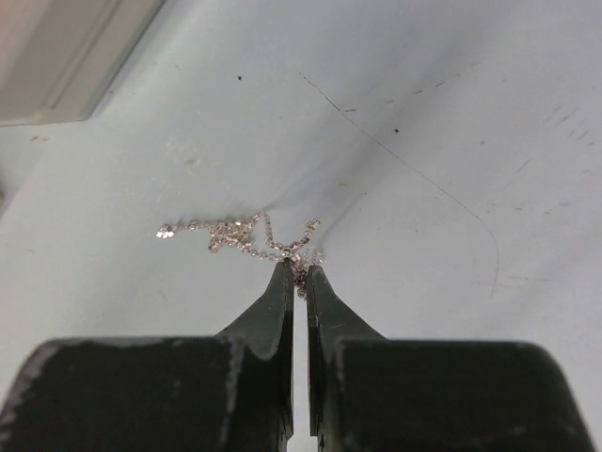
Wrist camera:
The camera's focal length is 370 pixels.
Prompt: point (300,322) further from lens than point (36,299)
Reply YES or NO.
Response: NO

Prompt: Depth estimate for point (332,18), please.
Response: 16.8 centimeters

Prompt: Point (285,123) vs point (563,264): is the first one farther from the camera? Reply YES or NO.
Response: NO

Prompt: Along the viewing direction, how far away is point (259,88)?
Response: 17.7 centimeters

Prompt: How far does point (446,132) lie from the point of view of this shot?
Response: 18.7 centimeters

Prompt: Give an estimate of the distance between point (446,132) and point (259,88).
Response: 9.7 centimeters

